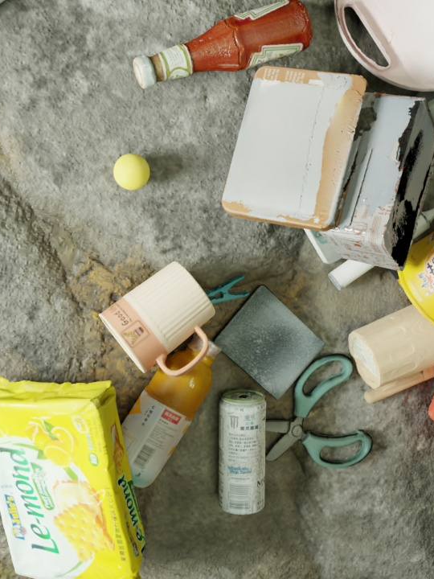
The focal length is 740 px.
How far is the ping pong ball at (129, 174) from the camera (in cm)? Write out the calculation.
Endpoints: (112, 172), (150, 172)
Physical span ~ 4.2 cm
Span in the image = 150 - 112 = 38 px
Depth = focal length * physical span / span in the image = 740 * 4.2 / 38 = 81.8 cm
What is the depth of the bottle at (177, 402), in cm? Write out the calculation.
Endpoints: (218, 347), (133, 482)
Physical span ~ 18.7 cm
Span in the image = sqrt((218 - 133)**2 + (482 - 347)**2) = 160 px
Depth = focal length * physical span / span in the image = 740 * 18.7 / 160 = 86.5 cm
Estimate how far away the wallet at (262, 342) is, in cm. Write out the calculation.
Endpoints: (236, 312), (303, 372)
Physical span ~ 11.2 cm
Span in the image = sqrt((303 - 236)**2 + (372 - 312)**2) = 90 px
Depth = focal length * physical span / span in the image = 740 * 11.2 / 90 = 92.1 cm
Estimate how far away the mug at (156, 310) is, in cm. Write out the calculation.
Endpoints: (124, 351), (206, 293)
Physical span ~ 11.3 cm
Span in the image = sqrt((206 - 124)**2 + (351 - 293)**2) = 100 px
Depth = focal length * physical span / span in the image = 740 * 11.3 / 100 = 83.6 cm
